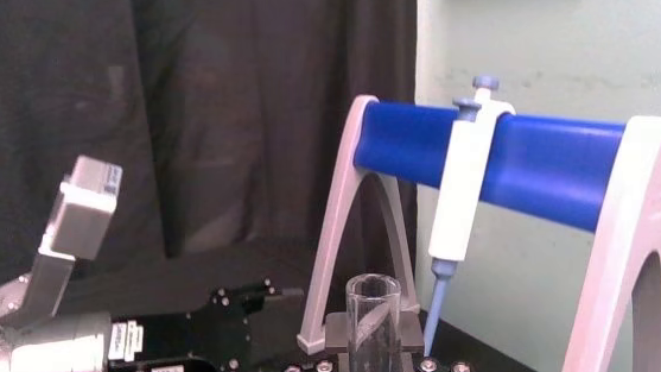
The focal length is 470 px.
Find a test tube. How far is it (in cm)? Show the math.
Pixel: (372, 353)
Opposite edges: (347, 350), (400, 349)
Size in pixels = √((400 − 347)² + (350 − 349)²) = 53 px
True size ≈ 1.6 cm
Distance from the camera = focal length × true size ÷ size in pixels = 470 × 1.6 ÷ 53 = 14.2 cm
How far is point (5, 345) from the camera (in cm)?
28.5
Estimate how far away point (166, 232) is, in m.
0.76
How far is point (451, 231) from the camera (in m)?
0.34
